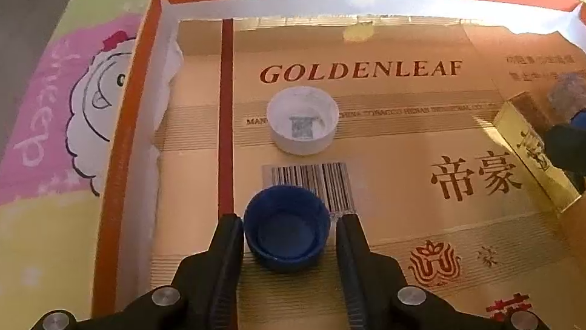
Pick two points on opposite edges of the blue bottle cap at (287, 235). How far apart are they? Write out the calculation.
Physical size ~ 3.1 cm
Opposite edges: (287, 184), (287, 272)
Apparent size = 272 - 184 = 88 px
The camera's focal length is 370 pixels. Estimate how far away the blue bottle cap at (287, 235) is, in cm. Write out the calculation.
Depth = focal length * physical size / apparent size = 370 * 3.1 / 88 = 13.0 cm
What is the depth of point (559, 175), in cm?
14.0
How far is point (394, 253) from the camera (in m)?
0.134
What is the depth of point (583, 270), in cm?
12.3
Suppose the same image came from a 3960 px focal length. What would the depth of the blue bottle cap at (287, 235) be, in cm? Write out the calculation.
Depth = focal length * physical size / apparent size = 3960 * 3.1 / 88 = 139.5 cm
